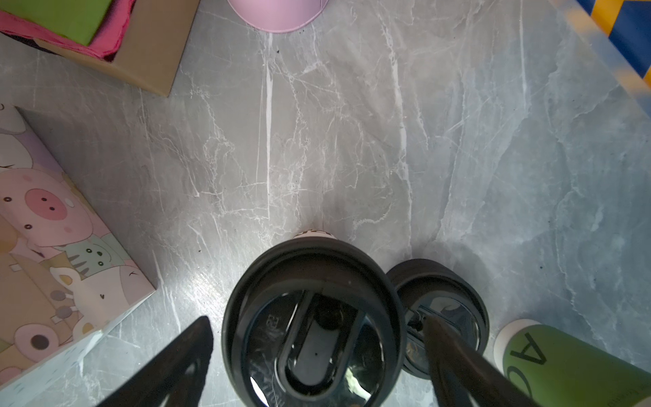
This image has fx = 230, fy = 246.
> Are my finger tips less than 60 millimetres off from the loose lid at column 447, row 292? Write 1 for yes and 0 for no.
0
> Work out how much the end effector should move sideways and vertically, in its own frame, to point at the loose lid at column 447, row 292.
right: 103 millimetres; down: 54 millimetres
